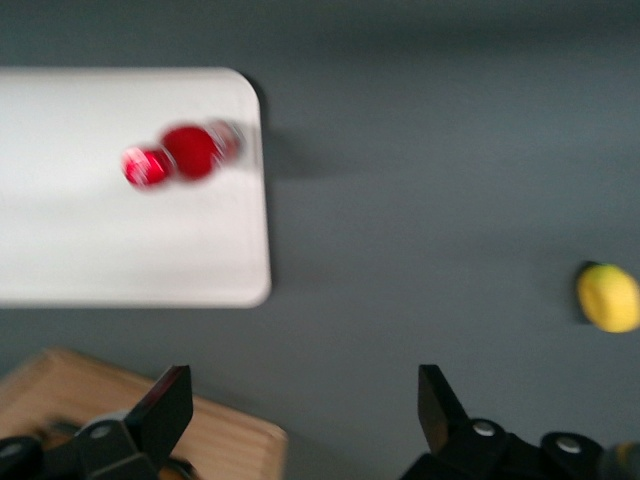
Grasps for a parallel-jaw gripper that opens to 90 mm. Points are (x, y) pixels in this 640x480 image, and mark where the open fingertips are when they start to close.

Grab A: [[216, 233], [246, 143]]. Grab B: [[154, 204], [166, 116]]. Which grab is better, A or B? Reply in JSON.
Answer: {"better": "B", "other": "misses"}

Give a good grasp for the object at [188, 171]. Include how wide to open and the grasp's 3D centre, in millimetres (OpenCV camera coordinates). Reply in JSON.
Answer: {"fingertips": [[163, 125], [190, 192]], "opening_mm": 50, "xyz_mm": [-107, -58, 277]}

